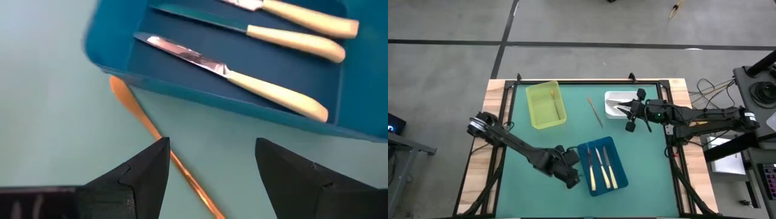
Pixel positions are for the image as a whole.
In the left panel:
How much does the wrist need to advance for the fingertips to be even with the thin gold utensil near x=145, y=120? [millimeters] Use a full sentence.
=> The thin gold utensil near x=145, y=120 lies ahead of the gripper tips, along the gripper axis, by 81 millimeters.
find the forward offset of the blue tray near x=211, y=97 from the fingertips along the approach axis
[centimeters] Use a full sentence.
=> In the gripper's forward direction, the gap from the tips to the blue tray near x=211, y=97 measures 4.4 centimeters.
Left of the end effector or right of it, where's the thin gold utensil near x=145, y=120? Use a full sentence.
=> To line up with the thin gold utensil near x=145, y=120, the gripper must shift left.
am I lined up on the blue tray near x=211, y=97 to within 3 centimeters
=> yes
